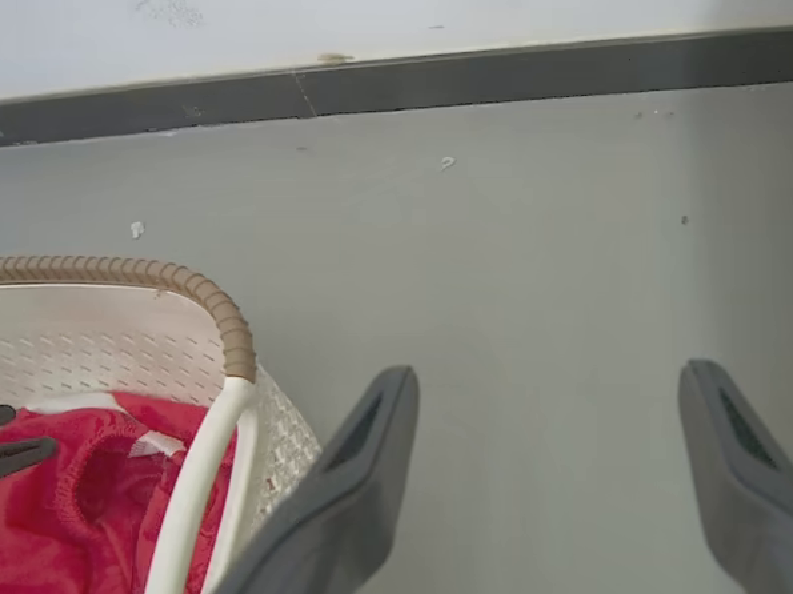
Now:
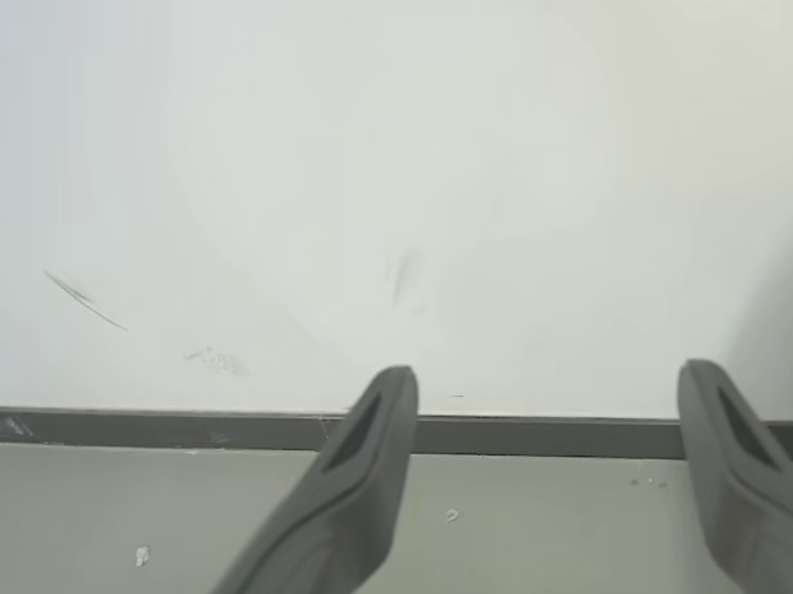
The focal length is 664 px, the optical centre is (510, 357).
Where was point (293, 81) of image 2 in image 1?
out of view
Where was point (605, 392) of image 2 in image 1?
[604, 1]
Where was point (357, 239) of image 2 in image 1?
out of view
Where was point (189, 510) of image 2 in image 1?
[176, 189]
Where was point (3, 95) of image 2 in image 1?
out of view
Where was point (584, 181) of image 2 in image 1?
out of view
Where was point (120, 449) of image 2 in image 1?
[94, 141]
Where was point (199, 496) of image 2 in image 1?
[183, 174]
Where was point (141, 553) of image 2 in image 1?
[135, 231]
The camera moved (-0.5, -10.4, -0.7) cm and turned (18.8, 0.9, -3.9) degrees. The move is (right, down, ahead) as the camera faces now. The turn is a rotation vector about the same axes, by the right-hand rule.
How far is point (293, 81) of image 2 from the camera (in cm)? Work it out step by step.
Match in image 1: out of view, so can't triangulate
Depth ~ 34.6 cm
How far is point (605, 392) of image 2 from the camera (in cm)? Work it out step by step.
Match in image 1: (604, 1)
Lens distortion: small
With the camera's turn undone = (604, 1) rotated by (-18.8, -0.9, 3.9) degrees = (598, 253)
Parallax in y = 253 - 392 = -139 px
Pixels from centre = 253 - 357 = -104 px
Depth = (focal length * move down - pixels from centre * move ahead) / parallax = (664 * (-10.4) - (-104) * (-0.7)) / (-139) = (-6905.6 - 72.8) / (-139) = -6978.4 / (-139) = 50.2 cm
